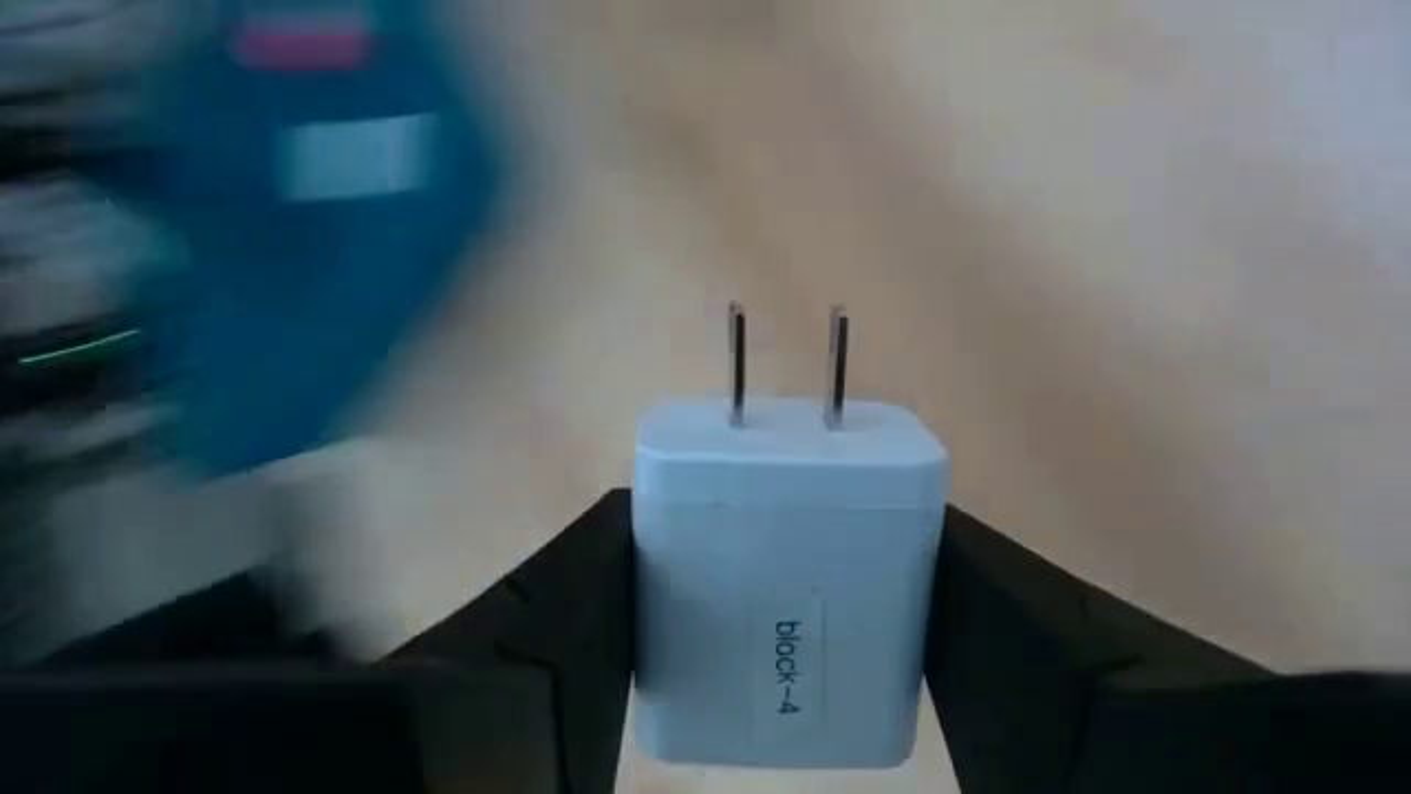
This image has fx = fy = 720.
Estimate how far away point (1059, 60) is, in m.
0.160
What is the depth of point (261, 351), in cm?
30.3
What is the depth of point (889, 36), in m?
0.181
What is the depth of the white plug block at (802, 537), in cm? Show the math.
Actual size ≈ 3.7 cm
Opposite edges: (634, 530), (938, 543)
Size in the image = √((938 - 634)² + (543 - 530)²) = 304 px
Distance = focal length × actual size / size in the image = 720 × 3.7 / 304 = 8.8 cm
